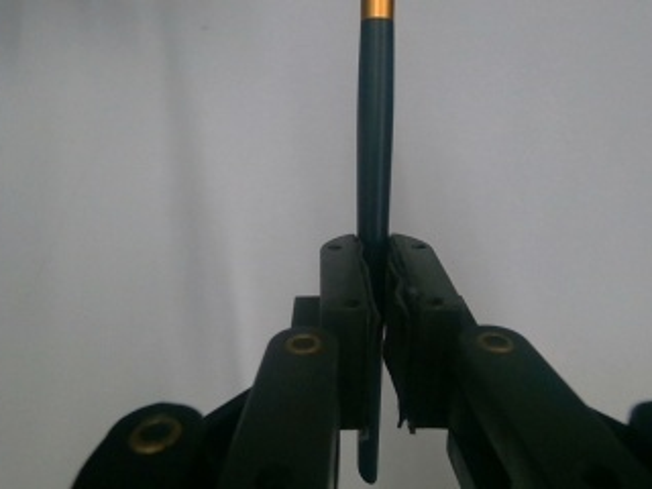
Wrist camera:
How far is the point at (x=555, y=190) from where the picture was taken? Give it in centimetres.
22.2 centimetres, roughly.

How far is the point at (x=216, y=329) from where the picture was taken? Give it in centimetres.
17.6 centimetres, roughly.

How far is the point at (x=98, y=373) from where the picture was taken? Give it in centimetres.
16.5 centimetres, roughly.

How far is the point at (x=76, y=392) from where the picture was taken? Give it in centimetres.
16.2 centimetres, roughly.

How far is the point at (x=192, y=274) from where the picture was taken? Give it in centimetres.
18.0 centimetres, roughly.

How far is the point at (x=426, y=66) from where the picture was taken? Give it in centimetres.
22.8 centimetres, roughly.

